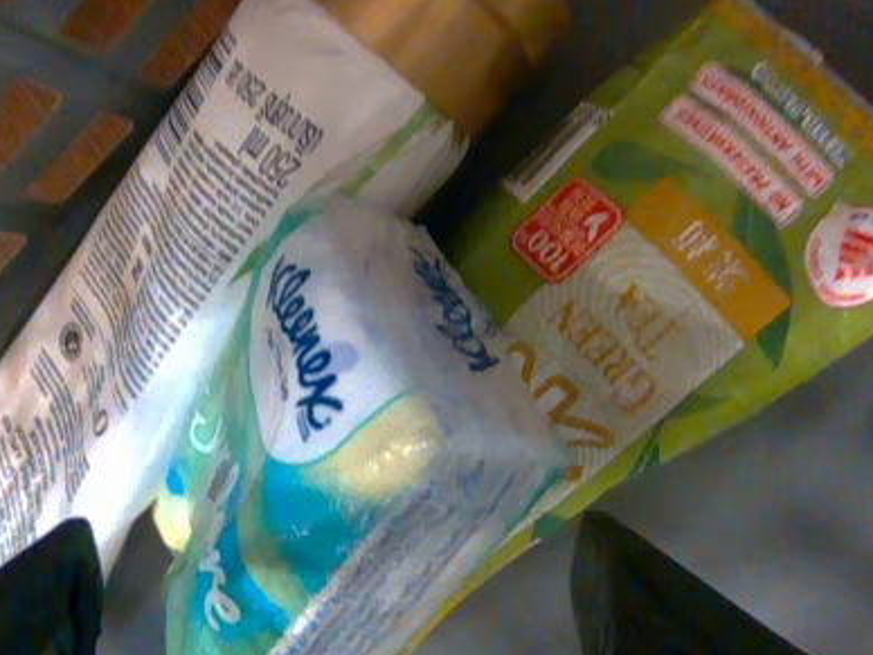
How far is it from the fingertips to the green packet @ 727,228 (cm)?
6.9 cm from the fingertips.
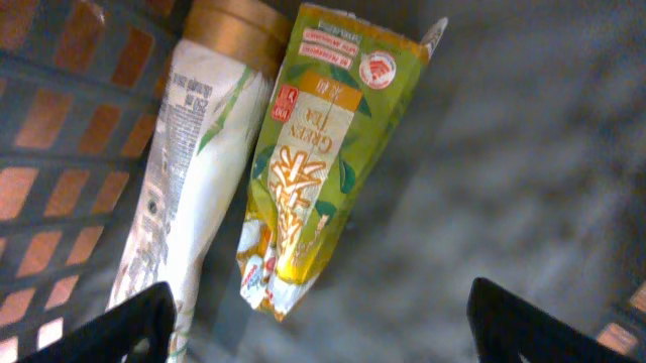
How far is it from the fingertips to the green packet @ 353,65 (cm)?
8.2 cm from the fingertips.
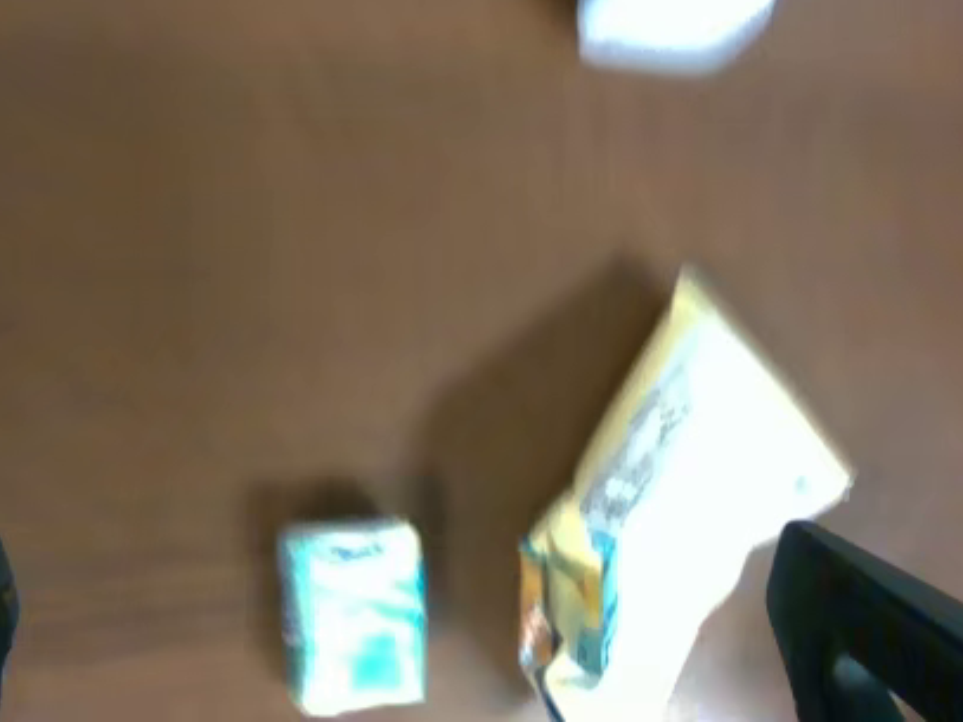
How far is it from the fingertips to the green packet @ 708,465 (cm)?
26.5 cm from the fingertips.
